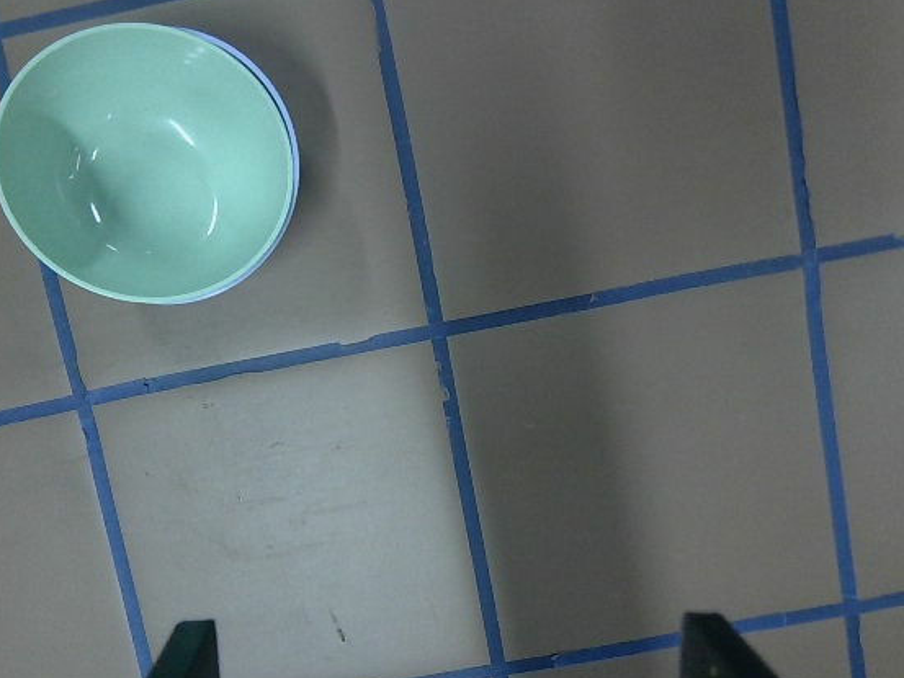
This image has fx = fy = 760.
lateral offset of the green bowl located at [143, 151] from the gripper fingers? In cm, please. Write numbers in words.
Left: sixteen centimetres
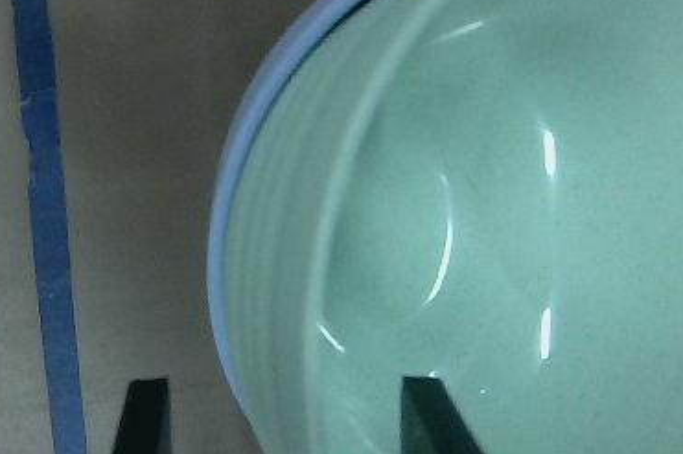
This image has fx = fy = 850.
lateral offset of the green bowl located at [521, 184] from the gripper fingers? In cm, please. Write numbers in words.
Right: seven centimetres
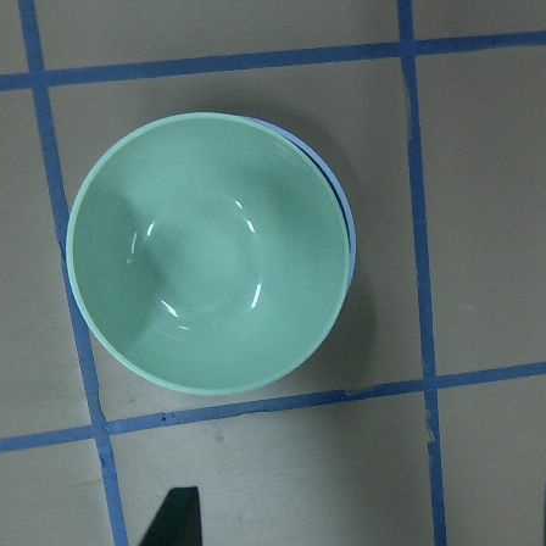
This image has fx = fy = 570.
lateral offset of the green bowl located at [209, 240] from the gripper fingers? In cm, please. Write numbers in words.
Left: nine centimetres
